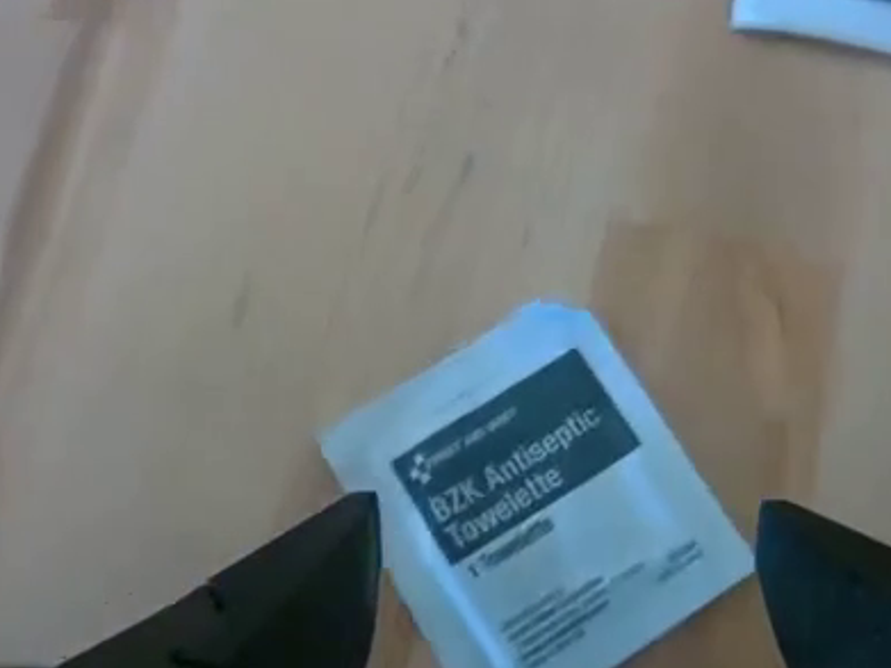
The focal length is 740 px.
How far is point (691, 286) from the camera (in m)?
0.131
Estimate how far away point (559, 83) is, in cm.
13.7
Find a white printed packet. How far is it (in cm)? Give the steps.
Pixel: (561, 541)
Opposite edges: (436, 368), (627, 657)
Span in pixels = √((627 − 436)² + (657 − 368)²) = 346 px
True span ≈ 5.7 cm
Depth = focal length × true span / span in pixels = 740 × 5.7 / 346 = 12.2 cm
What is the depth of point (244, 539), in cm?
12.1
